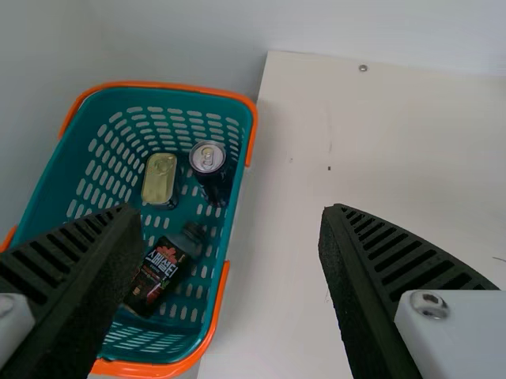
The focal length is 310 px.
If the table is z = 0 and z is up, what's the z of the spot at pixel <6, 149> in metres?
0.032 m
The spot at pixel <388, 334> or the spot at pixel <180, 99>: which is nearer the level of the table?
the spot at pixel <180, 99>
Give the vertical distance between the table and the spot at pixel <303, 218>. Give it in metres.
0.000 m
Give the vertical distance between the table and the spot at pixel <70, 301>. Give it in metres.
0.343 m
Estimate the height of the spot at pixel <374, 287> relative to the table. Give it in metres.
0.335 m
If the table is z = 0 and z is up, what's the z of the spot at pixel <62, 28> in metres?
0.072 m
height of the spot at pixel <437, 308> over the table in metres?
0.347 m
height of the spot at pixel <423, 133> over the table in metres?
0.000 m
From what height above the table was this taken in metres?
0.418 m
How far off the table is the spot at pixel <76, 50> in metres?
0.032 m
